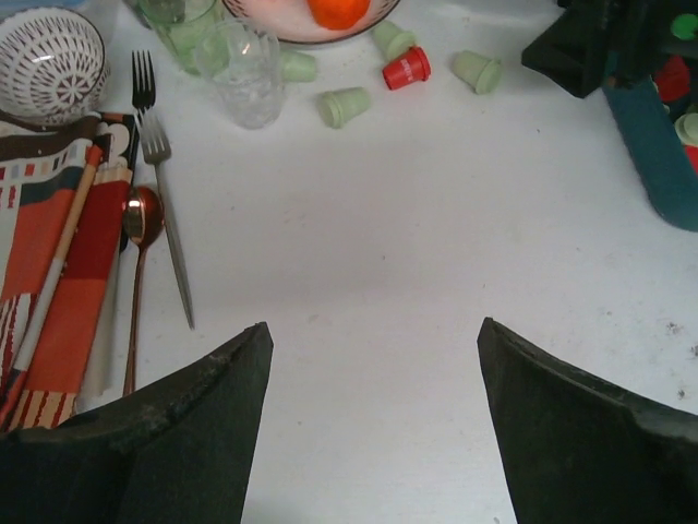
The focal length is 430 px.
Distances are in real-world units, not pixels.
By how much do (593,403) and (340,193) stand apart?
0.355 m

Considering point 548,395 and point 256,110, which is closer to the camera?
point 548,395

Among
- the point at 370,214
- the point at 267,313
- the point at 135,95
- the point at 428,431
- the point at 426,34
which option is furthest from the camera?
the point at 426,34

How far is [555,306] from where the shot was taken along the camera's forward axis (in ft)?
1.253

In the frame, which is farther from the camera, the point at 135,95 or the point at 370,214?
the point at 135,95

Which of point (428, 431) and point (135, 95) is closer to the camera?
point (428, 431)

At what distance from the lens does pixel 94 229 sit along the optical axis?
0.376m

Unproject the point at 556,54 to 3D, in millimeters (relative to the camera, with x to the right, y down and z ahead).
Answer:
(160, -162, 327)

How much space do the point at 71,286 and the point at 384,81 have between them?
1.170 ft

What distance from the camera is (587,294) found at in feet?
1.263

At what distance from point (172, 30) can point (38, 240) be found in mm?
222

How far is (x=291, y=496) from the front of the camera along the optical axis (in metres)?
0.338

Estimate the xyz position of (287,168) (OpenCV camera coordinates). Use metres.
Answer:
(-0.061, -0.093, 0.419)

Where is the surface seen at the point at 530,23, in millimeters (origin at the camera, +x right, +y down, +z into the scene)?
(202, -267, 470)

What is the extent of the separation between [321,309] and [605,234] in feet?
0.911

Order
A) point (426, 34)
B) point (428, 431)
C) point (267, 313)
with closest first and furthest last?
point (428, 431) < point (267, 313) < point (426, 34)

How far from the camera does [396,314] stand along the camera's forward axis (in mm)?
379

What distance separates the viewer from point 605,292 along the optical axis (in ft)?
1.266

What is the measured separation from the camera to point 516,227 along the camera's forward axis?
0.403 metres

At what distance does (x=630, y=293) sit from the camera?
38.6 cm

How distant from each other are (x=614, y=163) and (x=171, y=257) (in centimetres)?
43.8

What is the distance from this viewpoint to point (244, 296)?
0.383 m

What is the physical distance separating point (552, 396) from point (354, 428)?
290 millimetres
